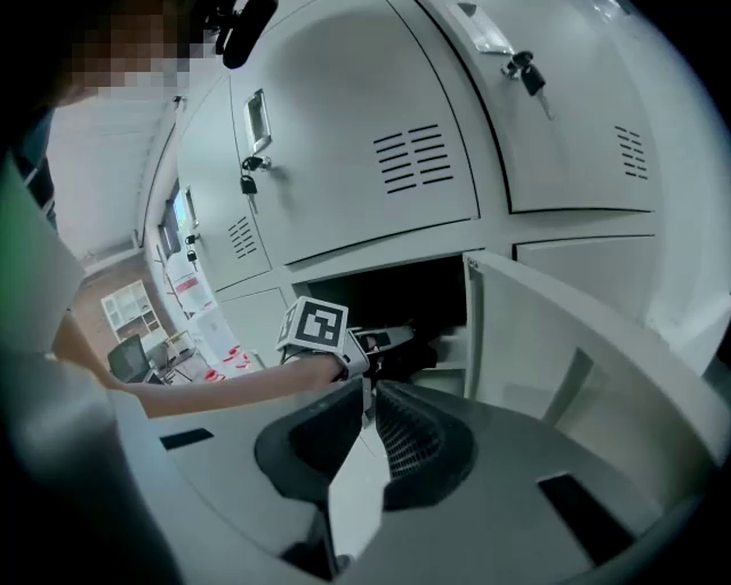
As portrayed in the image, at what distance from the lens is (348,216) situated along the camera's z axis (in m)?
0.187

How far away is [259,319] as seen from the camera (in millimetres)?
342

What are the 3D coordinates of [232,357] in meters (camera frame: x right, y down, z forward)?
(-1.091, 0.502, 1.140)

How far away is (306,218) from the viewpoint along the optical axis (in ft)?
0.671

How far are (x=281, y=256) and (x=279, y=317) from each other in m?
0.130

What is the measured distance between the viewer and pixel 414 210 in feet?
0.539

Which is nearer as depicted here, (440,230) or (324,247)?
(440,230)

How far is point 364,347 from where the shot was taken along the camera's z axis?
216 millimetres

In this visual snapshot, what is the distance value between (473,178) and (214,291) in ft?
1.921

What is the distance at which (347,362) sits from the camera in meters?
0.187

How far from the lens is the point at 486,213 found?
0.142m

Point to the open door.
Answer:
(571, 342)

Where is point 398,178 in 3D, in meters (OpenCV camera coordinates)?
(0.031, -0.119, 0.156)

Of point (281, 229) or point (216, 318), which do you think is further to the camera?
point (216, 318)

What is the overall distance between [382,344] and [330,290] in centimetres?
16.5

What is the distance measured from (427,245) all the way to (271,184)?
226 millimetres

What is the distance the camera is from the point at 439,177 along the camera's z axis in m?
0.143

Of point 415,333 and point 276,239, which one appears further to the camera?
point 415,333
